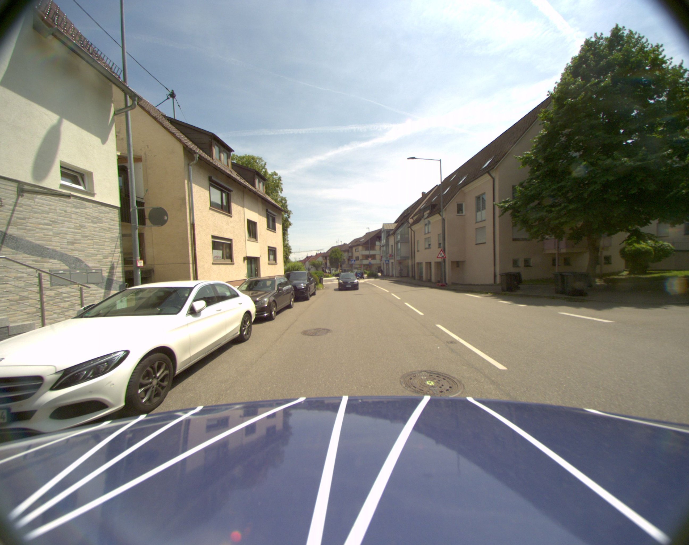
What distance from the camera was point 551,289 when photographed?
540 inches

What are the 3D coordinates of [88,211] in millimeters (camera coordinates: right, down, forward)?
(-6649, -1638, 6251)

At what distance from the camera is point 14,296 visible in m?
4.79

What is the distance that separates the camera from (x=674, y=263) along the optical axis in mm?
19175

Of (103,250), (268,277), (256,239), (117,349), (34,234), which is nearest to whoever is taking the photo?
(117,349)

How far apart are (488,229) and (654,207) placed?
8.52 m

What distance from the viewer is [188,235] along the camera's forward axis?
33.9ft

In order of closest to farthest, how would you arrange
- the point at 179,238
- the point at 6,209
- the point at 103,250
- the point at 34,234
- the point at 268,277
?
the point at 6,209
the point at 34,234
the point at 103,250
the point at 179,238
the point at 268,277

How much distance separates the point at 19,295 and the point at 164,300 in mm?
3744

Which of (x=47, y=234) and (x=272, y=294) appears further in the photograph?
(x=272, y=294)

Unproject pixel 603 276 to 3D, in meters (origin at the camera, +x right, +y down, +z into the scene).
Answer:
(17.34, 0.11, 16.29)

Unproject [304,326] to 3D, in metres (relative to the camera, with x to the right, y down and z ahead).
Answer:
(-1.29, 1.60, 7.57)

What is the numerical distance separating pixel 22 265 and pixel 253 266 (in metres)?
11.8

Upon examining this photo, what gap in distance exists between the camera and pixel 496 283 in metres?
18.4

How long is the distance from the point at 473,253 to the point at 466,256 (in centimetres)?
127

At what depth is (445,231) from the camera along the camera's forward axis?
22.6 m

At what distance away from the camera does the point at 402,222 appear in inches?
1688

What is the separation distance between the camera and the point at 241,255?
14.8 metres

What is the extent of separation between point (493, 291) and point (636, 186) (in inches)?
287

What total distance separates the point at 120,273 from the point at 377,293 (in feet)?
44.0

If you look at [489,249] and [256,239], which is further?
[489,249]

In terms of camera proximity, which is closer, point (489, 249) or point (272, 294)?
point (272, 294)

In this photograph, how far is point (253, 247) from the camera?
16.4m
